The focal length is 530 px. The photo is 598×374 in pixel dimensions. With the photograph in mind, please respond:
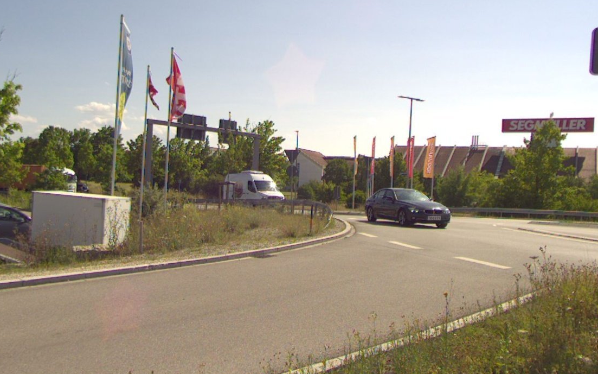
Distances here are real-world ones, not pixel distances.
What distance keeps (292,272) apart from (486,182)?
50.0 metres

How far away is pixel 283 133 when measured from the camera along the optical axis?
6861 centimetres

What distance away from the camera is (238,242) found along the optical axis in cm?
1146

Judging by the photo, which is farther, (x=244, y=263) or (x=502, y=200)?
(x=502, y=200)

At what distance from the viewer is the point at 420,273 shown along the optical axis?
8718mm

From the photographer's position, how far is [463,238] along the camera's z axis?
14634mm

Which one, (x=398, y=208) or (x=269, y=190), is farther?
(x=269, y=190)

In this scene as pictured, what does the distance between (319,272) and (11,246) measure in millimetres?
6822

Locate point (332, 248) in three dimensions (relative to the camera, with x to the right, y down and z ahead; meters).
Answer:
(0.67, 1.25, 11.52)

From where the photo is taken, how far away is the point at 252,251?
35.0ft

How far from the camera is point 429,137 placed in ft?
186

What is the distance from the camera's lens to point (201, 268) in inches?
329

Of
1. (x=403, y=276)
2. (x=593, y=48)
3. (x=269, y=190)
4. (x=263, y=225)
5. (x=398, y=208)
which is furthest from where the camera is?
(x=269, y=190)

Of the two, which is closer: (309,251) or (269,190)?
(309,251)

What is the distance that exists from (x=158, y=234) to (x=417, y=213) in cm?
1182

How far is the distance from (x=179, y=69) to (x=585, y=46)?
1887 centimetres

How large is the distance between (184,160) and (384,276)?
231 ft

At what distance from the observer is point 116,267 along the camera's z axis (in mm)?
8079

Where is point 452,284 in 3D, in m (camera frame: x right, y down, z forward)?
(2.13, 1.32, 7.90)

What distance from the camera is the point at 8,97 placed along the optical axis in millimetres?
9090

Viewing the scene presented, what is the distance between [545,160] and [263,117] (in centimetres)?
3170

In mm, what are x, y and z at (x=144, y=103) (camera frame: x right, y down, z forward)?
(-7683, -3956, 25658)

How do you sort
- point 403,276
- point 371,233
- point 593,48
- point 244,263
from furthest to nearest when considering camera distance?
point 371,233 → point 244,263 → point 403,276 → point 593,48
